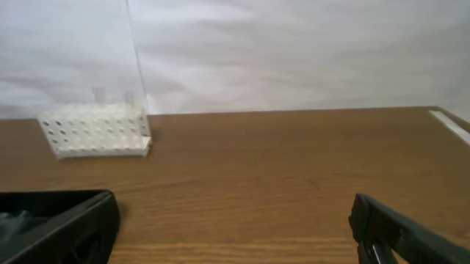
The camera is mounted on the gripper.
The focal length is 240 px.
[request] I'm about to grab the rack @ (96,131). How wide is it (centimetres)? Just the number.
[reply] 10
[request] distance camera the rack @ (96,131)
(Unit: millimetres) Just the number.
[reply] 446
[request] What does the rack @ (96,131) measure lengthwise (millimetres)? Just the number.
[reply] 181
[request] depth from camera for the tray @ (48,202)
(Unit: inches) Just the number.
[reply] 13
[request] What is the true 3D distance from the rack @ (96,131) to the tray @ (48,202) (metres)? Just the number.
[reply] 0.15
